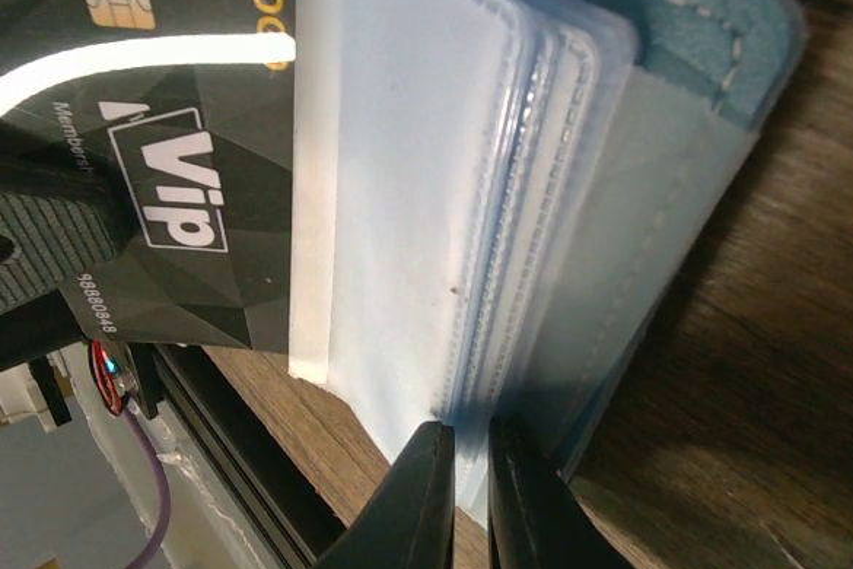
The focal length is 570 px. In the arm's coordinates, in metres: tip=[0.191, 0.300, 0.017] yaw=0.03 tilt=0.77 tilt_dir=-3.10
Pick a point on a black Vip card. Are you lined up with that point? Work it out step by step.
Black Vip card: pixel (137, 5)
Spot straight below the gripper: (473, 454)
Error right in the picture ≈ -0.044 m
Error up in the picture ≈ 0.069 m
Picture right, in the arm's axes = (cos(yaw), sin(yaw)) = (cos(0.03), sin(0.03)) = (1.000, 0.030)
Picture up, in the arm's axes = (-sin(yaw), cos(yaw)) = (-0.030, 1.000)
Move = error right × picture right + error up × picture up = -0.044 × (1.000, 0.030) + 0.069 × (-0.030, 1.000) = (-0.046, 0.068) m
Goal = tip + move = (0.191, 0.300) + (-0.046, 0.068) = (0.145, 0.368) m
Distance to move = √((-0.046)² + 0.068²) = 0.082 m
Lined up (within 0.02 m)? 0.082 ≥ 0.02, so no
